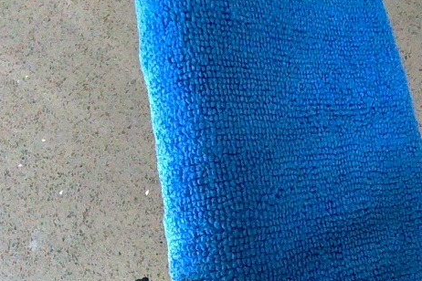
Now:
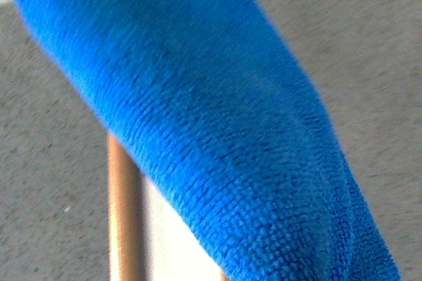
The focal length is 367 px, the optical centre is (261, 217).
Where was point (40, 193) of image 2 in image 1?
[121, 176]
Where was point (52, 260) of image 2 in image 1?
[134, 243]
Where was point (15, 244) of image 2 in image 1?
[100, 226]
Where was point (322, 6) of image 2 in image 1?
out of view
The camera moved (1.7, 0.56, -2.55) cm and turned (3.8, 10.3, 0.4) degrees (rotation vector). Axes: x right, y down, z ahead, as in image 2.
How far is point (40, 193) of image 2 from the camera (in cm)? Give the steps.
In image 1: (121, 176)
Lens distortion: small
Without the rotation = (121, 176) rotated by (-3.8, -10.3, -0.4) degrees = (40, 199)
Parallax in y = 199 - 193 = 6 px, too small to triangulate
Estimated depth ~ 30.0 cm
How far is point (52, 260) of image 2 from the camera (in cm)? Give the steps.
In image 1: (134, 243)
Lens distortion: small
Without the rotation = (134, 243) rotated by (-3.8, -10.3, -0.4) degrees = (53, 272)
Parallax in y = 272 - 260 = 12 px
Pixels from centre = 272 - 217 = 55 px
Depth = (focal length * move down - pixels from centre * move ahead) / parallax = (367 * 0.56 - 55 * (-2.55)) / 12 = (205.52 - (-140.25)) / 12 = 345.77 / 12 = 28.8 cm
